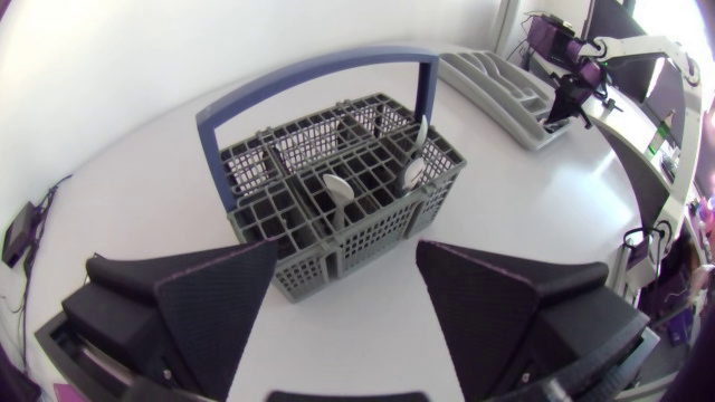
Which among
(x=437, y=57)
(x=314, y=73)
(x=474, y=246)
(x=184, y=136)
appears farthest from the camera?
(x=184, y=136)

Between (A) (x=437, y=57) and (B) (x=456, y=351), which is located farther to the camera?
(A) (x=437, y=57)

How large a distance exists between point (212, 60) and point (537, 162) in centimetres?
76.3

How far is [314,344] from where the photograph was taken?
9.03 inches

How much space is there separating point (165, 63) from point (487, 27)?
1398 millimetres

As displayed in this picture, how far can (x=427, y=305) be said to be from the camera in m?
0.257

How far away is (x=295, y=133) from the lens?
256 millimetres

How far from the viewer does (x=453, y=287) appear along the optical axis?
7.6 centimetres

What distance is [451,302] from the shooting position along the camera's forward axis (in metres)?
0.075

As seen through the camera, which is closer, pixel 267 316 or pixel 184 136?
pixel 267 316

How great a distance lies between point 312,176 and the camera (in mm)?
219

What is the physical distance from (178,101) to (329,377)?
65.0cm

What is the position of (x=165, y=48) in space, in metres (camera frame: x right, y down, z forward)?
(-0.411, -0.304, 0.406)

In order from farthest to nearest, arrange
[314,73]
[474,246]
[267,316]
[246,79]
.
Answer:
1. [246,79]
2. [474,246]
3. [267,316]
4. [314,73]

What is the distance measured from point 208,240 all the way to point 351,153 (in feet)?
0.753

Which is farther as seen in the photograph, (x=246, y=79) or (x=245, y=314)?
(x=246, y=79)

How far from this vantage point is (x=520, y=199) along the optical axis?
0.351 m

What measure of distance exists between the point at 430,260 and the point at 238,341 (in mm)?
78

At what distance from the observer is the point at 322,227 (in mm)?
194

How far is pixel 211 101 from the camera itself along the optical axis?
51.9cm

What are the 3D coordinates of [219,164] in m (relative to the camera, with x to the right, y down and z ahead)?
(-0.088, -0.012, 0.159)

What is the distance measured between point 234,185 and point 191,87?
0.482 m

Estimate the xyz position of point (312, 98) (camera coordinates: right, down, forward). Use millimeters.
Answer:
(-73, -176, 510)
